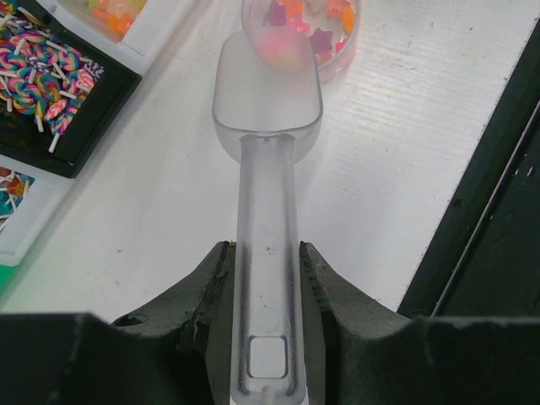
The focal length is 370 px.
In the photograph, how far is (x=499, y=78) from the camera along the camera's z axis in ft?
0.922

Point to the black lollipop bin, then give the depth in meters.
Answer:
(4, 84), 0.353 meters

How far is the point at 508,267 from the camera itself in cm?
29.8

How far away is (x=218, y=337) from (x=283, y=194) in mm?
73

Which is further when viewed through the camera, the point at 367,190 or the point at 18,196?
the point at 18,196

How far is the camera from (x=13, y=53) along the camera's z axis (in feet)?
1.102

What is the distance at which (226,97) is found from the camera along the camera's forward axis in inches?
7.58

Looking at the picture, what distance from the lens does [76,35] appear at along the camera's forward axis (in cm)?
27.9

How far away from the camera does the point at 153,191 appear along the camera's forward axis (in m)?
0.363

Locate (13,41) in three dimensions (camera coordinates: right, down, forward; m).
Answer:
(-0.239, -0.150, 0.341)

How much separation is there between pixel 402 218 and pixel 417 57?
131 mm

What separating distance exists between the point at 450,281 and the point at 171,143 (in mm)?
281

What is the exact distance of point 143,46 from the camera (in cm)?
30.9

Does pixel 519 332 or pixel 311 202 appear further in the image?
pixel 311 202

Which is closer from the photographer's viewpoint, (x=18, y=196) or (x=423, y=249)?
(x=423, y=249)

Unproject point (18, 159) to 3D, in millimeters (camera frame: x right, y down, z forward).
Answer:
(-217, -37, 315)

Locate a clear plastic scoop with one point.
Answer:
(267, 126)

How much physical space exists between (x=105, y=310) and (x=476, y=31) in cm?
43.6

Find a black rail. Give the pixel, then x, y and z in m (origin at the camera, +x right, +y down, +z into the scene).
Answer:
[519, 194], at (0.201, -0.006, 0.290)

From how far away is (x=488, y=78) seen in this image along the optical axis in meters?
0.283
